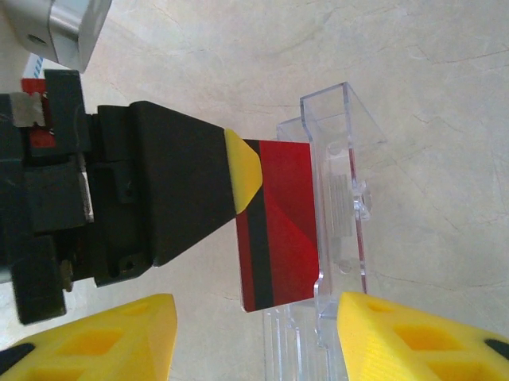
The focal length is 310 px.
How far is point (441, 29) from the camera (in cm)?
20.6
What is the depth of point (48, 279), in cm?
7.8
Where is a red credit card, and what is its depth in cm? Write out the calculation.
Pixel: (276, 226)
Endpoints: (269, 141), (282, 304)
Apparent size = sqrt((282 - 269)**2 + (304 - 141)**2) = 164 px
True size ~ 8.5 cm
Distance from the camera = focal length * true size / apparent size = 310 * 8.5 / 164 = 16.1 cm
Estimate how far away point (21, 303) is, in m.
0.07
